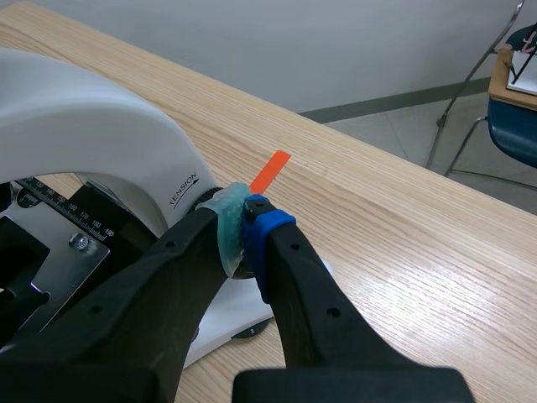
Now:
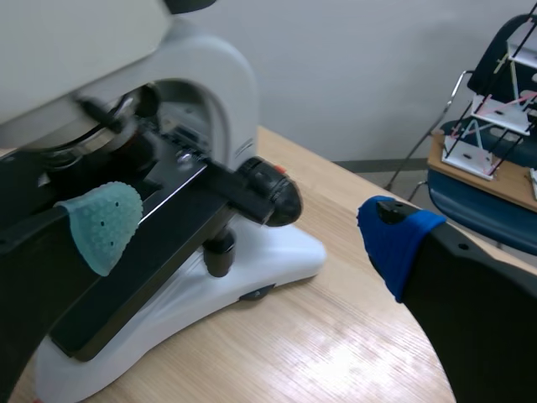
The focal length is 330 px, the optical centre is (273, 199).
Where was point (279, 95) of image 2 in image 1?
[301, 34]
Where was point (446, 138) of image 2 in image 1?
[515, 54]
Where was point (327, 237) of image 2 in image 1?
[341, 240]
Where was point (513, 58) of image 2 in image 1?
out of view
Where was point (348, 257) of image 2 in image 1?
[367, 265]
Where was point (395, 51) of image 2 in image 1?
out of view
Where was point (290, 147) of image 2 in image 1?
[296, 122]
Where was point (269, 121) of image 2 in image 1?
[294, 66]
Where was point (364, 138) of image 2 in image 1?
[410, 67]
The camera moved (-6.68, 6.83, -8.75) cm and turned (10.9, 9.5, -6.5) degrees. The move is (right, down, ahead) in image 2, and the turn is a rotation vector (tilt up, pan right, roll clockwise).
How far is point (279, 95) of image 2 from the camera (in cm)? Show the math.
Same point in image 1: (301, 34)
Lens distortion: small
Without the rotation = (301, 34) rotated by (-10.9, -9.5, 6.5) degrees = (260, 108)
Parallax in x = 260 - 279 = -19 px
Pixels from centre = 260 - 273 = -13 px
Depth = (focal length * move right - pixels from centre * move ahead) / parallax = (330 * (-6.68) - (-13) * (-8.75)) / (-19) = (-2204.4 - 113.75) / (-19) = -2318.15 / (-19) = 122.0 cm
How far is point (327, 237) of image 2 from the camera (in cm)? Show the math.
Same point in image 1: (341, 240)
Lens distortion: small
Without the rotation = (341, 240) rotated by (-10.9, -9.5, 6.5) degrees = (278, 309)
Parallax in y = 309 - 237 = 72 px
Pixels from centre = 309 - 199 = 110 px
Depth = (focal length * move down - pixels from centre * move ahead) / parallax = (330 * 6.83 - 110 * (-8.75)) / 72 = (2253.9 - (-962.5)) / 72 = 3216.4 / 72 = 44.7 cm
